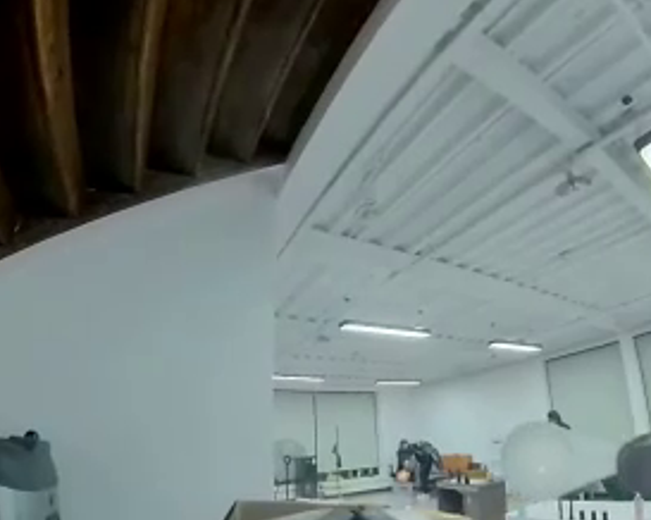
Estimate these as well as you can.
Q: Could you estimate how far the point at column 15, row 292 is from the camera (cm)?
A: Looks like 113.6 cm.
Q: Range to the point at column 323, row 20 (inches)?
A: About 51.9 in from the camera.
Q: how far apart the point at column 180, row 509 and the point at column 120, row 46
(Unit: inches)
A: That's roughly 62.2 in.
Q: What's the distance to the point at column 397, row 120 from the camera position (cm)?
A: About 155.2 cm.
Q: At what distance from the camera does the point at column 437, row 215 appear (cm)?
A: Close to 257.7 cm.
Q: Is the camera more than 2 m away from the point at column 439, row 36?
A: Nope
